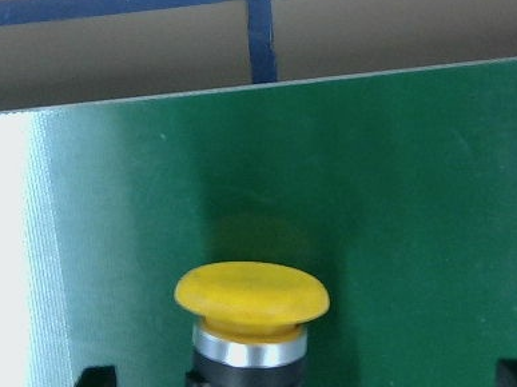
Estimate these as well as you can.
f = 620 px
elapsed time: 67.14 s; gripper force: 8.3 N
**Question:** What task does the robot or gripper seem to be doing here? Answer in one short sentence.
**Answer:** It seems to be reaching for the yellow-topped object by the green panel.

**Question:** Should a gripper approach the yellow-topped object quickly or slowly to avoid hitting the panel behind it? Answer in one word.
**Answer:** Slowly

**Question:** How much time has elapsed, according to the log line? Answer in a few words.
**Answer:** 67.14 s

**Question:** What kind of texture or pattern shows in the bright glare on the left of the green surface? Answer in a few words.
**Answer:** a fine grid-like texture

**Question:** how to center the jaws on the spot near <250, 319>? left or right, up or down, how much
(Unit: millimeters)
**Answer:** left 13 mm, up 16 mm

